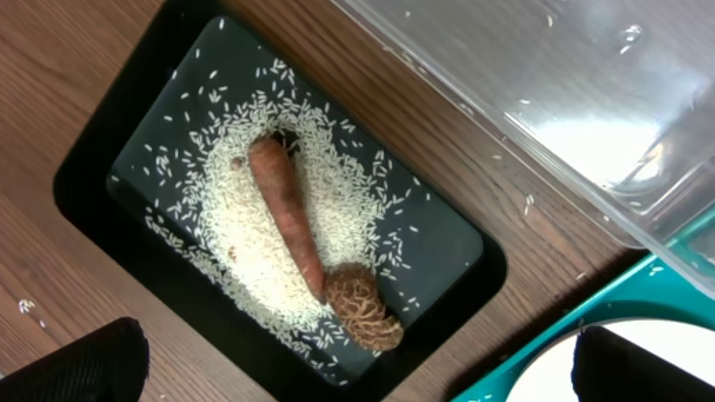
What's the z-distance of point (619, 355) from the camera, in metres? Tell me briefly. In camera coordinates, point (619, 355) has a depth of 0.081 m.
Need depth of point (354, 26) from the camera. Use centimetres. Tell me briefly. From the lens, point (354, 26) is about 29.0 cm away.
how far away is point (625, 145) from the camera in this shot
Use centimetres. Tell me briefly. The range from the camera to point (625, 145) is 27.9 cm.
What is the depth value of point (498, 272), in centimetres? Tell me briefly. From the lens, point (498, 272) is about 30.6 cm away.
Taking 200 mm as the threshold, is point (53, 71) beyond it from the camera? yes
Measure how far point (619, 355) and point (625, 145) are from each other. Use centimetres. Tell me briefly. The segment joining point (619, 355) and point (625, 145) has a length of 24.1 cm.
